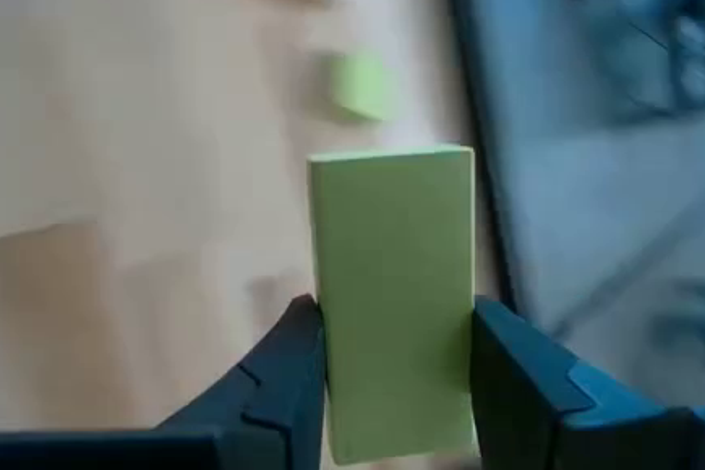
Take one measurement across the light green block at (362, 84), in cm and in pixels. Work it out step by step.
Physical size ≈ 3.4 cm
Edge pixels: (362, 52), (362, 119)
Size in the image = 119 − 52 = 67 px
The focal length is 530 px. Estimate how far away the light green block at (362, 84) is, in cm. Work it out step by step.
Distance = focal length × physical size / size in the image = 530 × 3.4 / 67 = 26.9 cm
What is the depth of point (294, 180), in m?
0.25
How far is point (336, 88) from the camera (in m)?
0.26
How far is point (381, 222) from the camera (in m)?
0.10
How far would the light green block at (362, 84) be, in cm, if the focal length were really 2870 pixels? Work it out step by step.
Distance = focal length × physical size / size in the image = 2870 × 3.4 / 67 = 145.6 cm
